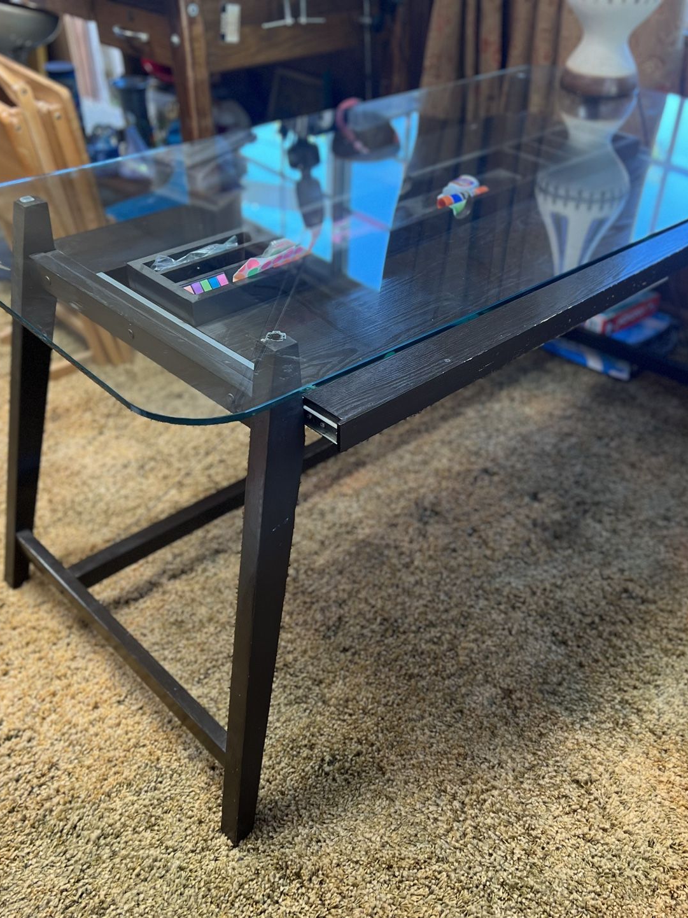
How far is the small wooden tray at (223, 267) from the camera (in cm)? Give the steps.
Endpoints: (158, 305), (302, 259)
True size ≈ 19.0 cm
Apparent size = √((302 - 158)² + (305 - 259)²) = 151 px
Focal length ≈ 870 px
Depth = focal length × true size / apparent size = 870 × 19.0 / 151 = 109.5 cm
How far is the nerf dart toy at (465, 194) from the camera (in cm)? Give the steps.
Endpoints: (470, 175), (441, 209)
True size ≈ 7.1 cm
Apparent size = √((470 - 441)² + (209 - 175)²) = 45 px
Depth = focal length × true size / apparent size = 870 × 7.1 / 45 = 137.3 cm
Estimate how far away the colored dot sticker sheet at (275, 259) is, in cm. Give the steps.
Endpoints: (232, 276), (308, 249)
True size ≈ 10.9 cm
Apparent size = √((308 - 232)² + (276 - 249)²) = 81 px
Depth = focal length × true size / apparent size = 870 × 10.9 / 81 = 117.1 cm
